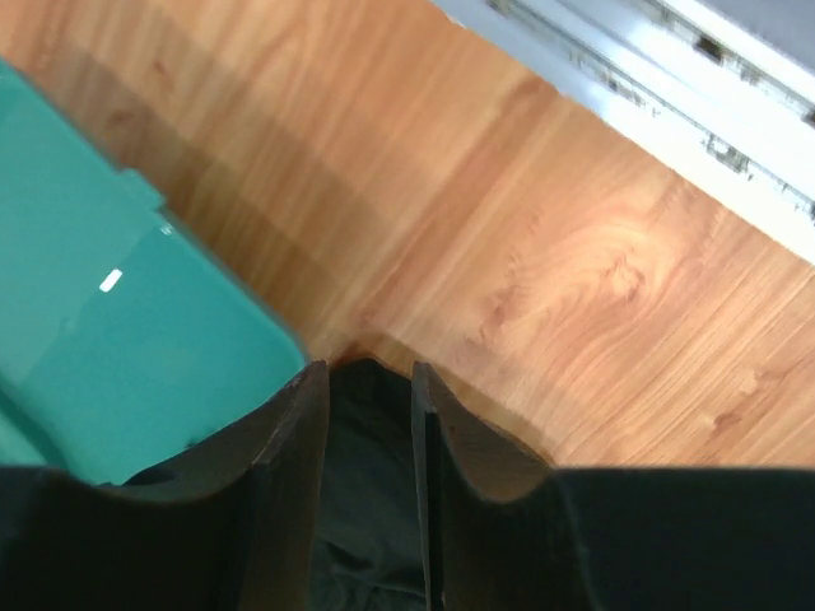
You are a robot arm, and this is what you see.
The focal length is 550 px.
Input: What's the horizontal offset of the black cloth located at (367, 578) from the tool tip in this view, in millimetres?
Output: Left: 6 millimeters
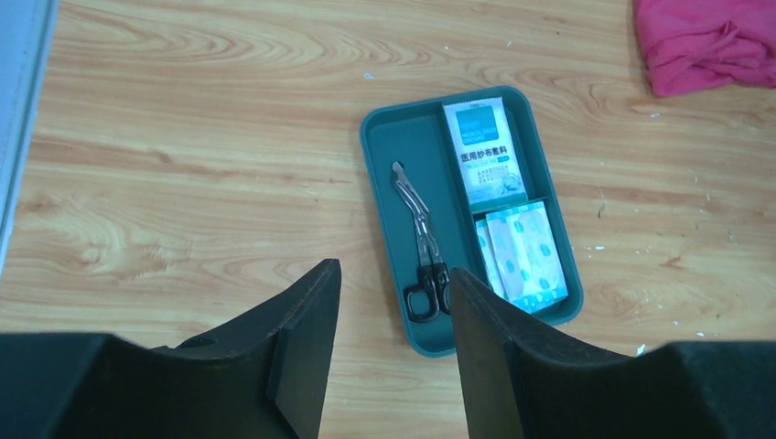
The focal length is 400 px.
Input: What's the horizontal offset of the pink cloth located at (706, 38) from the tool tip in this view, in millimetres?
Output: Right: 291 millimeters
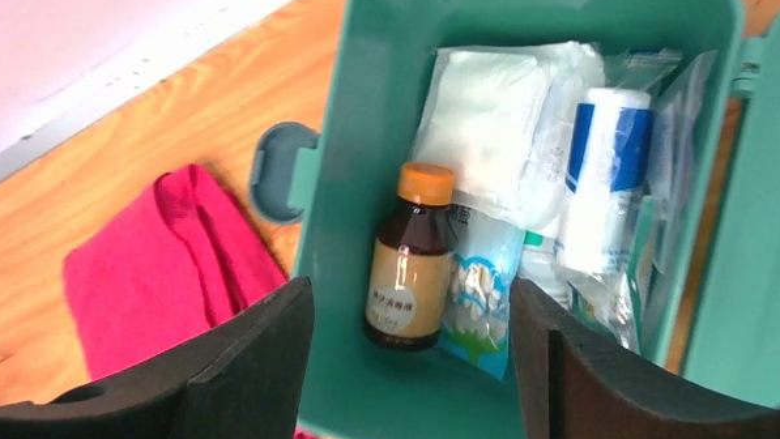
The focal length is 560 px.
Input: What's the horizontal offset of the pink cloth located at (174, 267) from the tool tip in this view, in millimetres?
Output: Left: 176 millimeters
